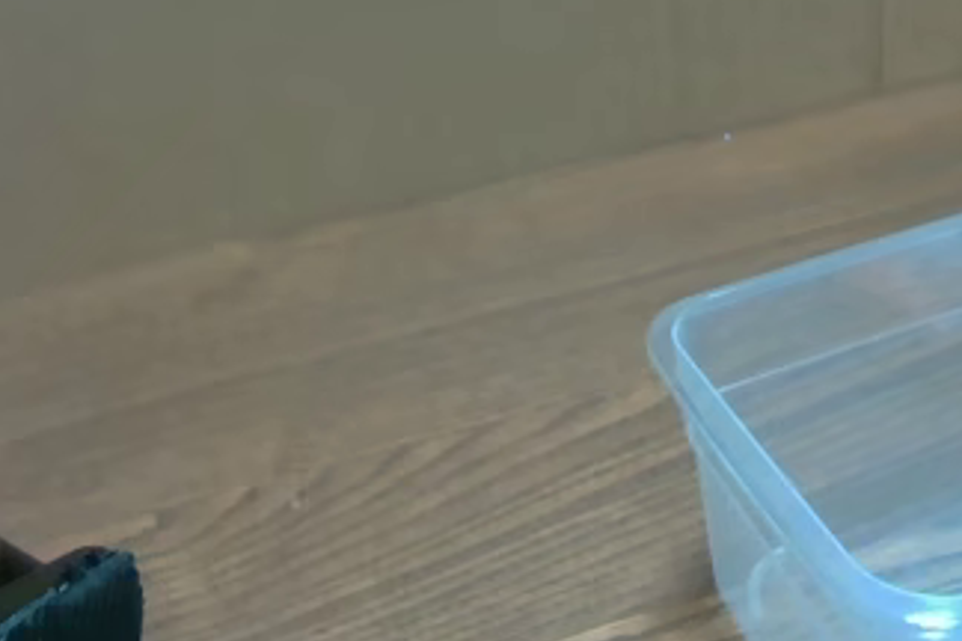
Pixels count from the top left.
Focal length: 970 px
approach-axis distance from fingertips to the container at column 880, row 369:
0.200 metres
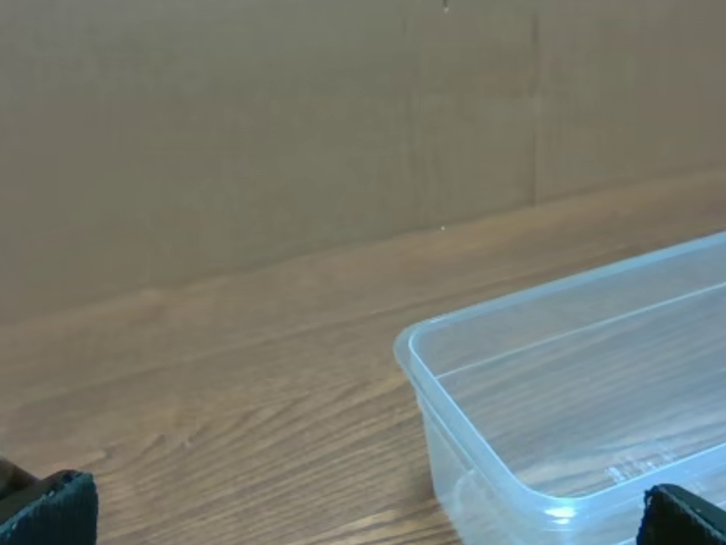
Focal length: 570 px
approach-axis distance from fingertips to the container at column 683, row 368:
0.235 metres
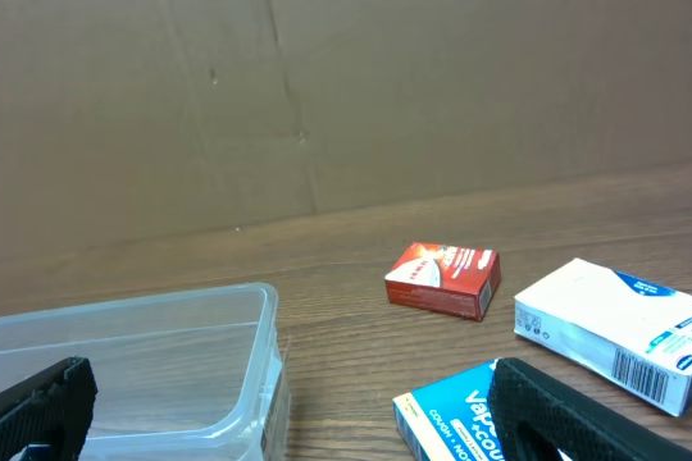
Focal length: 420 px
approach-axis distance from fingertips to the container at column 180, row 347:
0.203 metres
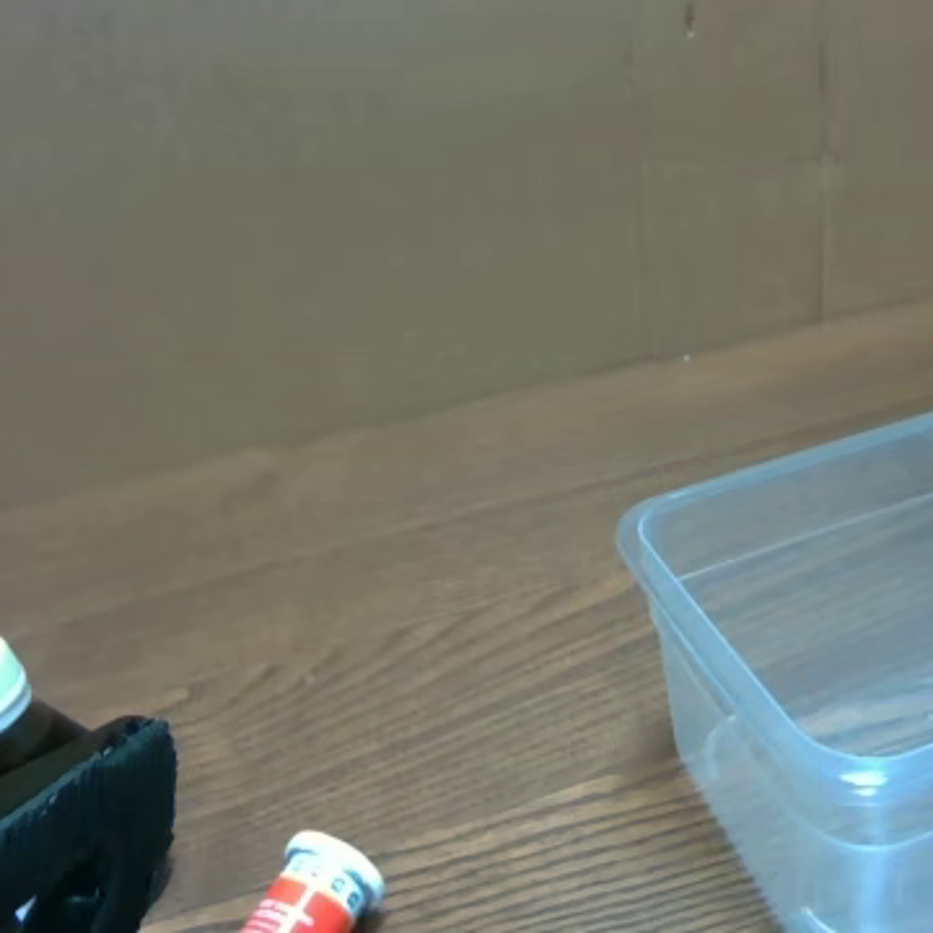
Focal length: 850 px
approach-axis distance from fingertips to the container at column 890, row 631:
0.219 metres
